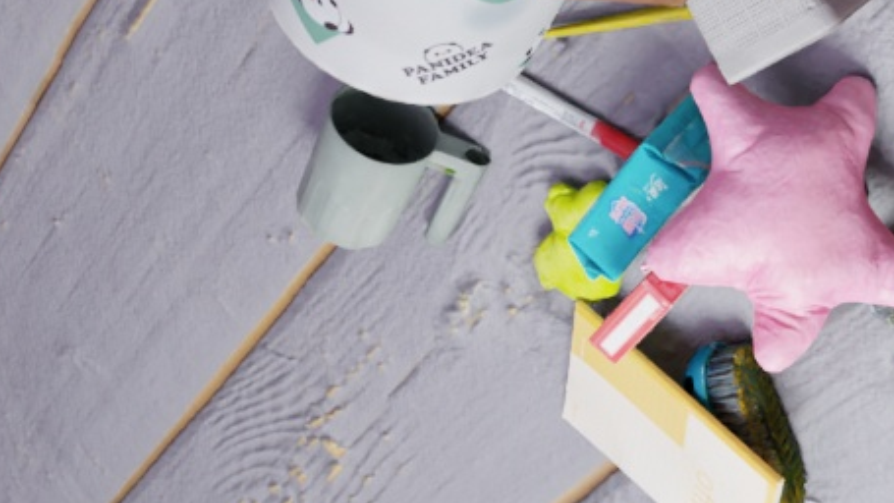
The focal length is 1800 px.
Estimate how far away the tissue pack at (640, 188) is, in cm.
120.2
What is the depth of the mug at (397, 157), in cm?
133.9
